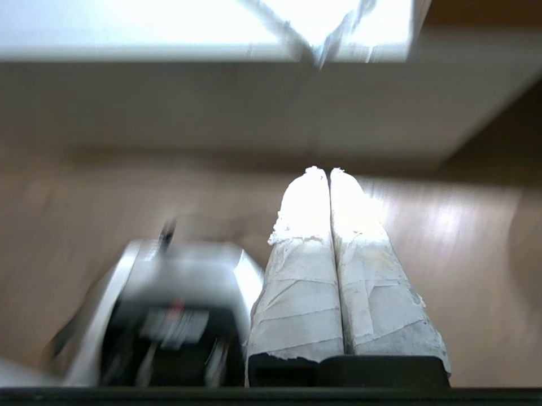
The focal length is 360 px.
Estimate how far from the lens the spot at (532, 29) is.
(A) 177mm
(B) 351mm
(B)

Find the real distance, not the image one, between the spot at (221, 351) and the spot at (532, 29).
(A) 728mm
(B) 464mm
(A)

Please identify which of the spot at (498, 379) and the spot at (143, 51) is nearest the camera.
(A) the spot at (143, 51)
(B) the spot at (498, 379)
(A)

